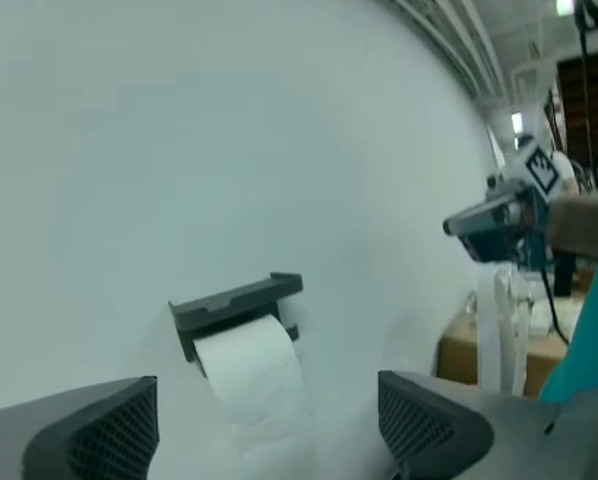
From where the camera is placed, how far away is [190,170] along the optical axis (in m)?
0.30

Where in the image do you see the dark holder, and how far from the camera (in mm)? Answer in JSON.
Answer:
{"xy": [236, 305], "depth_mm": 225}

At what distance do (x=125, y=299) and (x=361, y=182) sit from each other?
1.763 feet

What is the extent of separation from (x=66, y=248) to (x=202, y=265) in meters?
0.18

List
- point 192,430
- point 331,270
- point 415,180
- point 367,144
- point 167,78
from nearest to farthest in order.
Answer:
point 192,430 → point 167,78 → point 331,270 → point 367,144 → point 415,180

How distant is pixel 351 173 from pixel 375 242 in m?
0.17

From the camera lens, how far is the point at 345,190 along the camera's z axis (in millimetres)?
498

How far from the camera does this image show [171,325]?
0.25m

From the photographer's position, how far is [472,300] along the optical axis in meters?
0.92

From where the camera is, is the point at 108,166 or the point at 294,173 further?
the point at 294,173

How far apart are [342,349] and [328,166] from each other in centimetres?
39.6

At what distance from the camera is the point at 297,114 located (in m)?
0.44

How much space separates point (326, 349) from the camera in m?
0.41

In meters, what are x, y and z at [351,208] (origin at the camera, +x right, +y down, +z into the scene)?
(0.119, -0.072, 0.503)

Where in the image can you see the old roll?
(255,373)

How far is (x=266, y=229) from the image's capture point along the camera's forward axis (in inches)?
14.28

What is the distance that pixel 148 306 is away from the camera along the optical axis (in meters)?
0.24

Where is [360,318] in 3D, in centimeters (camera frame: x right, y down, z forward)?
(14.5, 17.7, 48.5)

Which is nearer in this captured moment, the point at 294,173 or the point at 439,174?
the point at 294,173
